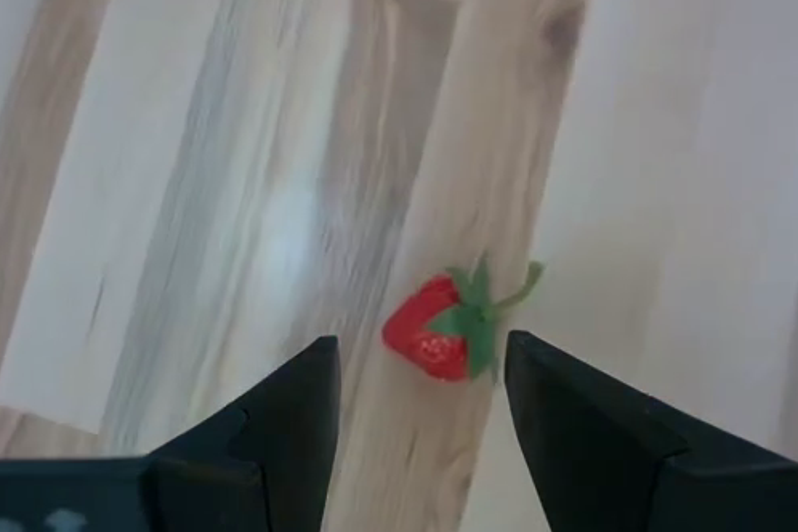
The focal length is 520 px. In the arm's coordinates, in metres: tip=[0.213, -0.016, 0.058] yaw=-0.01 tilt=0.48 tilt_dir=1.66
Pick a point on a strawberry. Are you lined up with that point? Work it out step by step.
Strawberry: at (439, 334)
Where the gripper would land: (413, 349)
Error right in the image ≈ 0.008 m
Error up in the image ≈ 0.005 m
Image right, in the arm's axes = (cos(yaw), sin(yaw)) = (cos(-0.01), sin(-0.01)) = (1.000, -0.010)
Image up, in the arm's axes = (-sin(yaw), cos(yaw)) = (0.010, 1.000)
Move = error right × image right + error up × image up = 0.008 × (1.000, -0.010) + 0.005 × (0.010, 1.000) = (0.008, 0.005) m
New position = tip + move = (0.213, -0.016) + (0.008, 0.005) = (0.221, -0.011) m
Distance to move = √(0.008² + 0.005²) = 0.009 m
Lined up (within 0.02 m)? 0.009 < 0.02, so yes
